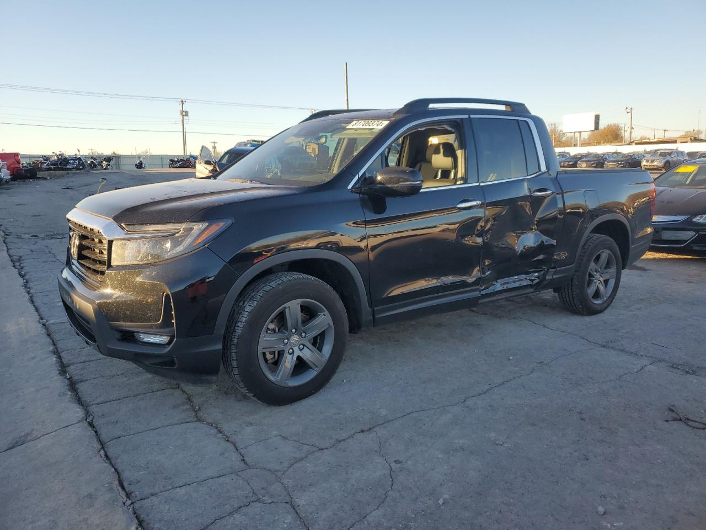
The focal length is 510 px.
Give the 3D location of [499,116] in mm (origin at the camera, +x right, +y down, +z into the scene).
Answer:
(1266, -1280, 4449)

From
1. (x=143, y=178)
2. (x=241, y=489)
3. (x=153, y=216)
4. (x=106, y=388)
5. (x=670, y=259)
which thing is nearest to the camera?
(x=241, y=489)

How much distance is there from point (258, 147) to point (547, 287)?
9.80 feet

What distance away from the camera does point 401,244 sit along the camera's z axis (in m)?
3.59

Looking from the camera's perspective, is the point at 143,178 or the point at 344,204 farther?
the point at 143,178

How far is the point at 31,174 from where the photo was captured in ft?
95.3

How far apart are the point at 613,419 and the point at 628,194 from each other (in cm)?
298

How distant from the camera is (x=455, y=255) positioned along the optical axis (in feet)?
12.8

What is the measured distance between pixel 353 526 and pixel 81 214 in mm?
2623

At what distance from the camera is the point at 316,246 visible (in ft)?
10.6

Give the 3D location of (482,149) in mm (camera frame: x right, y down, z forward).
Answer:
(1061, -944, 4223)

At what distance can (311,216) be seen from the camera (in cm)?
323

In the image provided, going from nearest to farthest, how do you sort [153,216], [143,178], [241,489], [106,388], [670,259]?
[241,489] < [153,216] < [106,388] < [670,259] < [143,178]

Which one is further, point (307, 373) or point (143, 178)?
point (143, 178)

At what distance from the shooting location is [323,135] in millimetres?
4125

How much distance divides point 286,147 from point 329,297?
1620mm

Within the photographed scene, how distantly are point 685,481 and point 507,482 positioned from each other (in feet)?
2.93

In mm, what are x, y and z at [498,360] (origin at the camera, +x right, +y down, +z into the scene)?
(1151, 758, 4074)

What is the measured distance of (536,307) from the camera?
5.59m

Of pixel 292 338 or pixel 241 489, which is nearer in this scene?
pixel 241 489

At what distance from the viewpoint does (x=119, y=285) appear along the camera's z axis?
2.91 metres

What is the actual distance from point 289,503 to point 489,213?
2.66 meters

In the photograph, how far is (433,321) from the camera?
499 centimetres
